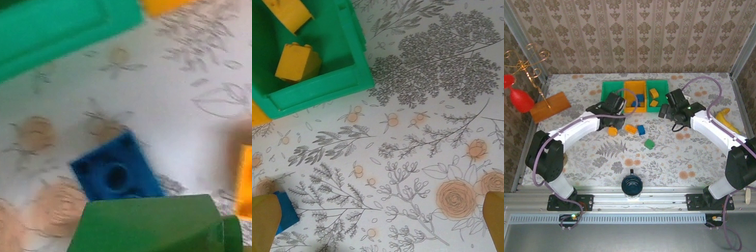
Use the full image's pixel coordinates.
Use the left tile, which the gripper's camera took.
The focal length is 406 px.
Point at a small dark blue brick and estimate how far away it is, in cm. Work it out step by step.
Location: (116, 175)
Edges: (85, 194), (147, 162)
Apparent size = √((147 − 85)² + (194 − 162)²) = 70 px
Actual size ≈ 3.1 cm
Distance from the camera = focal length × actual size ÷ apparent size = 406 × 3.1 ÷ 70 = 18.0 cm
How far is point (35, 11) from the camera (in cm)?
16.5
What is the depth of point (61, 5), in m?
0.17
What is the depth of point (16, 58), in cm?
17.5
